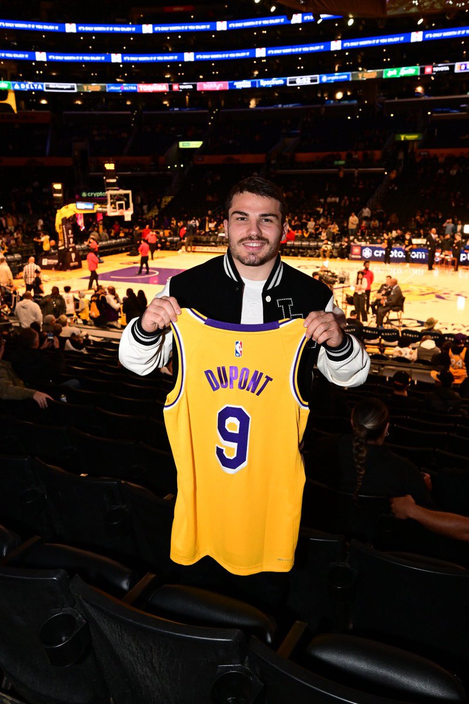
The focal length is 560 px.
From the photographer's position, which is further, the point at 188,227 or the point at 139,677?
the point at 188,227

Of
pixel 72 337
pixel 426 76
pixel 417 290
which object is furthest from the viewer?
pixel 426 76

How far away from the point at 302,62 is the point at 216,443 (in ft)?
146

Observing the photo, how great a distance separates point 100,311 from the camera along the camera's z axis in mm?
14297

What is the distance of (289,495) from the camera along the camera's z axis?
2396 mm

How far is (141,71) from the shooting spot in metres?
44.2

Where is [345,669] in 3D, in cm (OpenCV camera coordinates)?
(35, 101, 177)

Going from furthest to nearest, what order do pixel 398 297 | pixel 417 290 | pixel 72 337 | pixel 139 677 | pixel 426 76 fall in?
pixel 426 76 → pixel 417 290 → pixel 398 297 → pixel 72 337 → pixel 139 677

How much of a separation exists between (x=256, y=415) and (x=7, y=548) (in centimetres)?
127

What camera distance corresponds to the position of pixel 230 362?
95.0 inches

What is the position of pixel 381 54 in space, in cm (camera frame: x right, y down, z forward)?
(990, -2005, 3741)

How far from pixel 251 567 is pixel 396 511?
114cm

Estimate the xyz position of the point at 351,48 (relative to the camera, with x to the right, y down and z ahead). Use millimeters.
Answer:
(7453, -19296, 35375)

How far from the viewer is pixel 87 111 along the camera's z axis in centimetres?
4612

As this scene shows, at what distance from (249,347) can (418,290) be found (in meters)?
17.8

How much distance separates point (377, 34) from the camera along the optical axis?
34844 millimetres

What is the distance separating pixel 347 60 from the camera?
39.0 meters

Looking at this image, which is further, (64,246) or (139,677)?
(64,246)

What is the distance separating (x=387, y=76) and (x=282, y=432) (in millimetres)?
39708

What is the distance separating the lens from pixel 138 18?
41812 millimetres

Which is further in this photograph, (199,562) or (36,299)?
(36,299)

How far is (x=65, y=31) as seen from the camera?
3809cm

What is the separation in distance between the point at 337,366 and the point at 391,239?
81.6 feet
